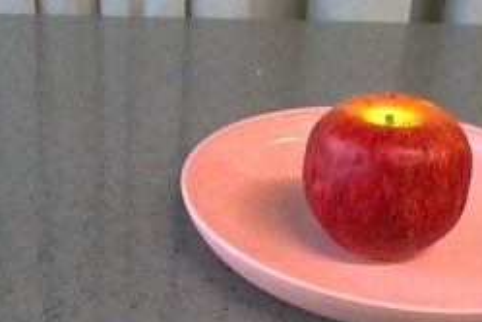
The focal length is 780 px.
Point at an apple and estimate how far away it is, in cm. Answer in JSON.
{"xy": [388, 156], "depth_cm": 30.8}
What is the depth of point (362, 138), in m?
0.315
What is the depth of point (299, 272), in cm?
33.8
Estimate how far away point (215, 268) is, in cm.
34.7
